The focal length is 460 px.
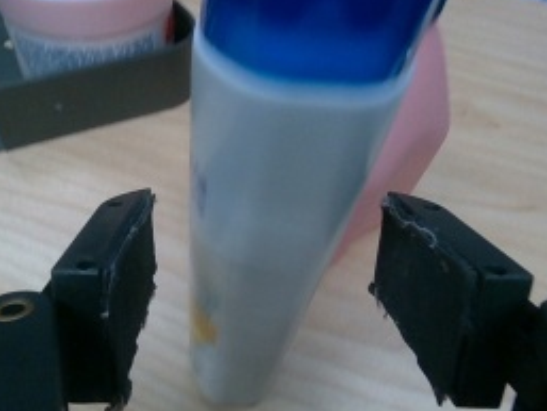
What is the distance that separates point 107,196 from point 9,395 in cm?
18.3

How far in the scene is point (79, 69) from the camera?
0.725 ft

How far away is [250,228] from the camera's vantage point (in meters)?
0.091

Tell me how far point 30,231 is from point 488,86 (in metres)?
0.301

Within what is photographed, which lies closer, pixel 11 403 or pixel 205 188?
pixel 11 403

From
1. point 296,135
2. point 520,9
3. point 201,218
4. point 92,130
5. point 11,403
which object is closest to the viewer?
point 11,403

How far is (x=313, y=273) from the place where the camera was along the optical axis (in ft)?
0.350

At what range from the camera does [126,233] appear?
0.085 metres

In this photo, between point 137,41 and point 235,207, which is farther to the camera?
point 137,41

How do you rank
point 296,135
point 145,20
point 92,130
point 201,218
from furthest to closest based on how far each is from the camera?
point 92,130
point 145,20
point 201,218
point 296,135

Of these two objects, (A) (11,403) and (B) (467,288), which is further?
(B) (467,288)

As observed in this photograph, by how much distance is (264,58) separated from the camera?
0.211ft

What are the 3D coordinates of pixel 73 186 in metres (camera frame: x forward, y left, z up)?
(0.225, 0.102, 0.010)

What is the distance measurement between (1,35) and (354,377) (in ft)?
0.987

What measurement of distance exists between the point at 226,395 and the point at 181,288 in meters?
0.055

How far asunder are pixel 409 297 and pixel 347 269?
131 mm

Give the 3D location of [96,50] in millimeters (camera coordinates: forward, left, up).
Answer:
(222, 88, 78)

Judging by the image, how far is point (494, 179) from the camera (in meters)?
0.273

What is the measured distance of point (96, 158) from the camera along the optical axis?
0.783ft

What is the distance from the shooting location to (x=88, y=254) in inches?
2.94

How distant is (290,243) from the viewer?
0.093 metres

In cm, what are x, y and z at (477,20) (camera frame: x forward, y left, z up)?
(38.6, -16.0, 14.7)

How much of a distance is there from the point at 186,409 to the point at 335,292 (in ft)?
0.270
